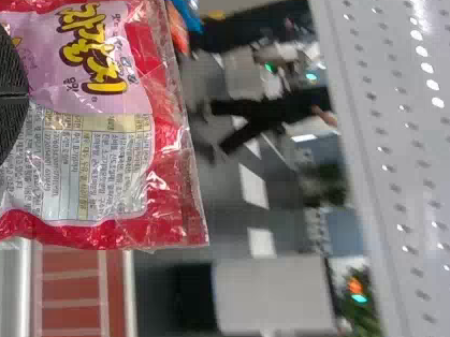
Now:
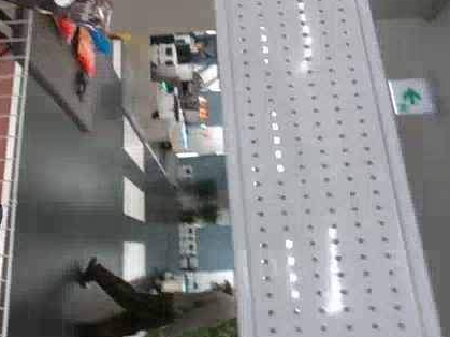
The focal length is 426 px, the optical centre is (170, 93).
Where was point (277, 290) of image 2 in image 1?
[411, 202]
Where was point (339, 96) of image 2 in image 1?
out of view
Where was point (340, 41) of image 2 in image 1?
out of view
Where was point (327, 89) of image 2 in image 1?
out of view
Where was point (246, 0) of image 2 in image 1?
out of view
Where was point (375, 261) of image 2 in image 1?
out of view
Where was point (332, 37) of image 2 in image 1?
out of view
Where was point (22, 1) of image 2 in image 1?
out of view
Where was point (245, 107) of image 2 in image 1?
out of view
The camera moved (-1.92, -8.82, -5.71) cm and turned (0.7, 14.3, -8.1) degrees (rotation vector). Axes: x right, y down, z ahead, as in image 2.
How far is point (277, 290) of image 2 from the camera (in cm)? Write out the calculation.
Same point in image 1: (411, 202)
Lens distortion: small
Without the rotation = (411, 202) rotated by (-0.7, -14.3, 8.1) degrees = (271, 220)
Parallax in y = 220 - 290 = -70 px
Pixels from centre = 220 - 93 = 127 px
Depth = (focal length * move down - pixels from centre * move ahead) / parallax = (426 * (-8.82) - 127 * (-5.71)) / (-70) = (-3757.32 - (-725.17)) / (-70) = -3032.15 / (-70) = 43.3 cm
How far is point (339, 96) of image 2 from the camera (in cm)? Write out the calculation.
Same point in image 1: out of view, so can't triangulate
Depth: about 48.6 cm
